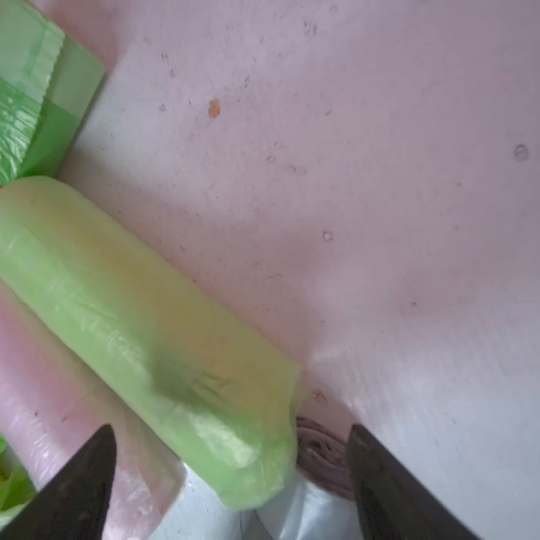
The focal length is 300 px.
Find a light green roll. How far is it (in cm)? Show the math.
Pixel: (198, 374)
Endpoints: (11, 184), (293, 466)
Span in the image = sqrt((293 - 11)**2 + (466 - 184)**2) = 399 px
True span ~ 15.4 cm
Depth = focal length * true span / span in the image = 300 * 15.4 / 399 = 11.6 cm
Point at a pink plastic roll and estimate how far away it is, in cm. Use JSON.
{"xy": [42, 396], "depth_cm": 12.9}
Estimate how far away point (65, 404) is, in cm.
12.9
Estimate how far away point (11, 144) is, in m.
0.131
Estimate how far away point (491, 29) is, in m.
0.119
